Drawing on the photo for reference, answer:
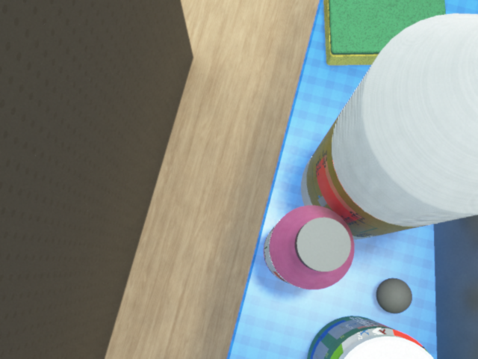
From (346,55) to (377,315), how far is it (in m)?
0.22

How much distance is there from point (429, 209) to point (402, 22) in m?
0.27

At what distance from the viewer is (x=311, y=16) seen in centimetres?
139.6

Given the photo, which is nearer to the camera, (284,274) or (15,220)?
(284,274)

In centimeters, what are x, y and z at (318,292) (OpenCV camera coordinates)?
(6.7, 9.4, 44.0)

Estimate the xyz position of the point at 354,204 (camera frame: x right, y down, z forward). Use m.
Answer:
(0.066, 0.014, 0.300)

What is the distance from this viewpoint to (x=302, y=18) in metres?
1.40

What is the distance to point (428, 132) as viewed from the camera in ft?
0.65

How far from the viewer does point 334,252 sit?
0.29m

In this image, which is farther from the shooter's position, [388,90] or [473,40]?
[388,90]

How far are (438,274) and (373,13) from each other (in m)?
0.23

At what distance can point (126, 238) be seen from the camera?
1.16 metres

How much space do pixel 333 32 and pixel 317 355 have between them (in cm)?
26.0

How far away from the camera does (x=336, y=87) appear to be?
46.8cm

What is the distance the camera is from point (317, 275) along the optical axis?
316 mm

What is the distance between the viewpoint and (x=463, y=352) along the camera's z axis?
38.1cm

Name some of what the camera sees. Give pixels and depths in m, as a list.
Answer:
- ball (393, 295): 0.412 m

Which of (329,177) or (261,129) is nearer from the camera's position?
(329,177)
